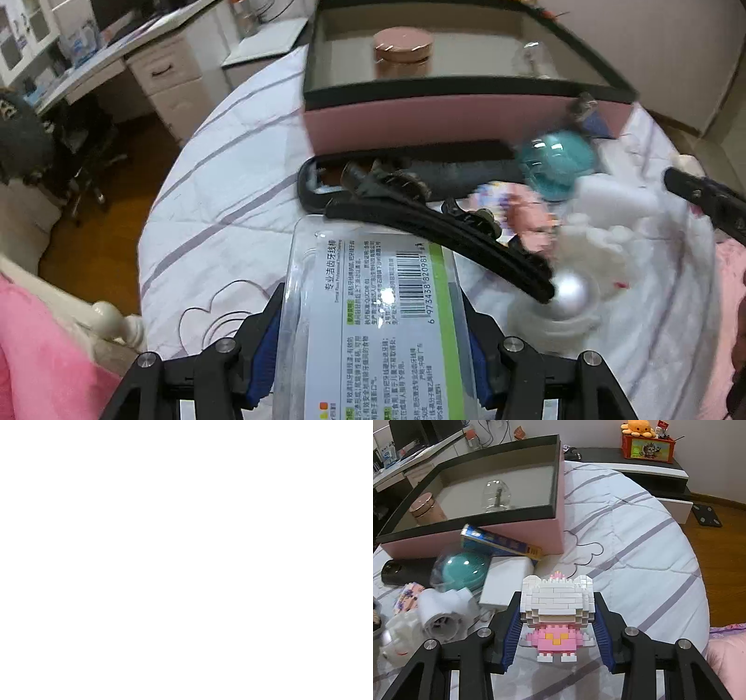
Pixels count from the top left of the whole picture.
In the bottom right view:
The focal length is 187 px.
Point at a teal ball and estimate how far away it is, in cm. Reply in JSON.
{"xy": [463, 567], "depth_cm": 16.7}
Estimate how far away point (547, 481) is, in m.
0.29
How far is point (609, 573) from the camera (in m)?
0.17
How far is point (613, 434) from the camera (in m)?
1.08
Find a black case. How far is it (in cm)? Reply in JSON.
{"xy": [406, 572], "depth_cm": 19.3}
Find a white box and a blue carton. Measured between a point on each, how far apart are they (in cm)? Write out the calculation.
White box: pixel (507, 586), depth ≈ 15.5 cm
Blue carton: pixel (502, 542), depth ≈ 17.0 cm
Difference across the image ≈ 3.9 cm
Depth difference = 17.0 − 15.5 = 1.5 cm
Distance = √(difference across the image² + depth difference²) = √(3.9² + 1.5²) = 4.2 cm
